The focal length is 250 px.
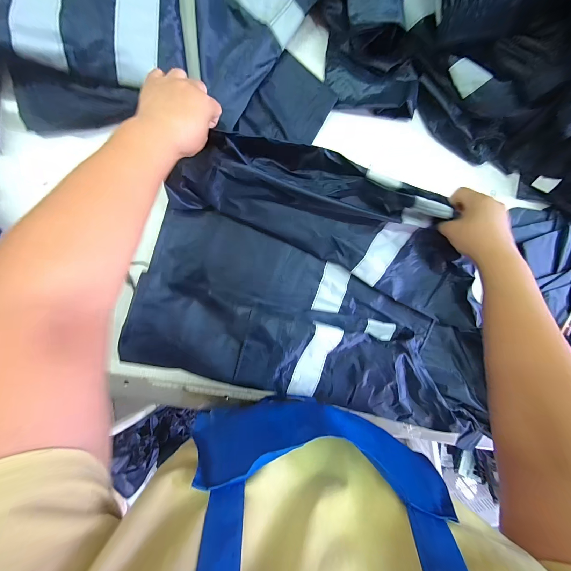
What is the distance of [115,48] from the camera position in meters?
0.33

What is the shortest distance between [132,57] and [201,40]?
109 mm

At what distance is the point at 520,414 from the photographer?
0.26m

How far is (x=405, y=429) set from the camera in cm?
51.4

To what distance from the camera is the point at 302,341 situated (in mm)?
417

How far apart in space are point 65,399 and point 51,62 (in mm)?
441

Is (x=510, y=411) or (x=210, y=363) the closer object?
(x=510, y=411)

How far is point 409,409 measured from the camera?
47.2cm

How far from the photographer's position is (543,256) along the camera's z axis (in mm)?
477

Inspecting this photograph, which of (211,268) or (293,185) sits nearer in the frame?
(293,185)

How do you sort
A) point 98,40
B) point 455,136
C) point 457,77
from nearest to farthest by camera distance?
point 98,40
point 457,77
point 455,136

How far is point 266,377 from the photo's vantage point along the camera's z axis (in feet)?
1.48

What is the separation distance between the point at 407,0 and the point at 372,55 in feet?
0.23

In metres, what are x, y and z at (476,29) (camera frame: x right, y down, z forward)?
(0.269, -0.360, 0.346)

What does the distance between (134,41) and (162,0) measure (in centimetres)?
8.1

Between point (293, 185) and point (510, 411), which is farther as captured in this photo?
point (293, 185)

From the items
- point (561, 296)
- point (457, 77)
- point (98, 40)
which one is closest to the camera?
point (98, 40)

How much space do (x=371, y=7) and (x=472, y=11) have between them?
13.5cm

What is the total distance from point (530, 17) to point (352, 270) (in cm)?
40.1

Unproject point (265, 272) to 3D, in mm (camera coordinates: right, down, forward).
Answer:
(-35, -24, 443)

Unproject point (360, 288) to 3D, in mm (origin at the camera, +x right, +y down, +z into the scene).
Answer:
(139, 5, 456)

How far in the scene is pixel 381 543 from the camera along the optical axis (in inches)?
6.71

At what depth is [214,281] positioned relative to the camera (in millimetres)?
432
